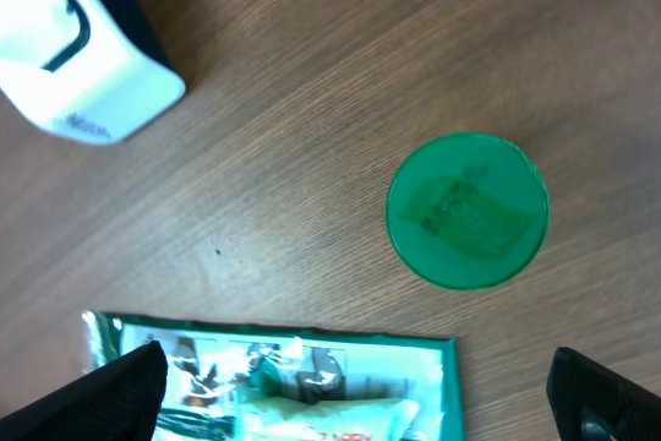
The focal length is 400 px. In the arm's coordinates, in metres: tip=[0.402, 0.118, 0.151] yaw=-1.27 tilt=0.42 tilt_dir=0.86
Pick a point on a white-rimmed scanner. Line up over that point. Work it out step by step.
White-rimmed scanner: pixel (69, 53)
Where the gripper would land: (418, 256)
Offset right in the image ~ -0.195 m
Offset up in the image ~ 0.119 m
Image right, in the arm's axes = (cos(yaw), sin(yaw)) = (cos(-1.27), sin(-1.27)) = (0.296, -0.955)
Image up, in the arm's axes = (-sin(yaw), cos(yaw)) = (0.955, 0.296)
Move = offset right * image right + offset up * image up = -0.195 * (0.296, -0.955) + 0.119 * (0.955, 0.296) = (0.056, 0.221) m
New position = tip + move = (0.402, 0.118) + (0.056, 0.221) = (0.458, 0.339) m
Distance to move = sqrt(0.056**2 + 0.221**2) = 0.228 m
Lined up already (within 0.02 m)? 0.228 >= 0.02, so no
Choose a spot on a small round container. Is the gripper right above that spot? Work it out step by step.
Small round container: pixel (468, 195)
Where the gripper would land: (418, 256)
Offset right in the image ~ 0.027 m
Offset up in the image ~ 0.040 m
Image right, in the arm's axes = (cos(yaw), sin(yaw)) = (cos(-1.27), sin(-1.27)) = (0.296, -0.955)
Image up, in the arm's axes = (-sin(yaw), cos(yaw)) = (0.955, 0.296)
Move = offset right * image right + offset up * image up = 0.027 * (0.296, -0.955) + 0.040 * (0.955, 0.296) = (0.046, -0.014) m
New position = tip + move = (0.402, 0.118) + (0.046, -0.014) = (0.448, 0.104) m
Distance to move = sqrt(0.046**2 + (-0.014)**2) = 0.048 m
Lined up (within 0.02 m)? 0.048 >= 0.02, so no
